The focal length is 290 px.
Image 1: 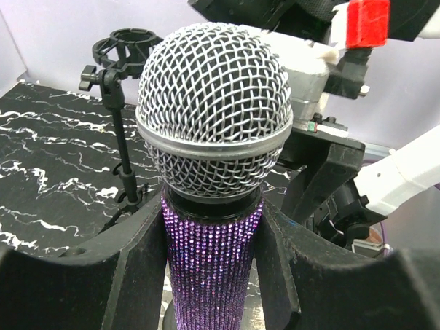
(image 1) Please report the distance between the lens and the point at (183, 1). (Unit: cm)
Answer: 53.9
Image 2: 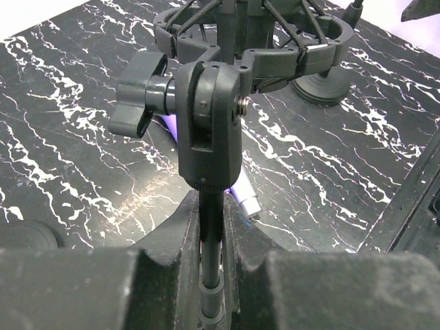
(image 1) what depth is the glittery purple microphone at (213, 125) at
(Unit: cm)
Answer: 7.6
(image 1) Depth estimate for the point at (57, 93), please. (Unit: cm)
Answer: 70.2
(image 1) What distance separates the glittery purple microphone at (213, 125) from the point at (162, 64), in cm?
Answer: 2.3
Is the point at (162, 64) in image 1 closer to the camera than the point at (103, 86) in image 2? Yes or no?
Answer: yes
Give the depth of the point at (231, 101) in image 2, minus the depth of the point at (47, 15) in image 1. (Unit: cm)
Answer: -52.6
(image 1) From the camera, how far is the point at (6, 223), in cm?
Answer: 47.8
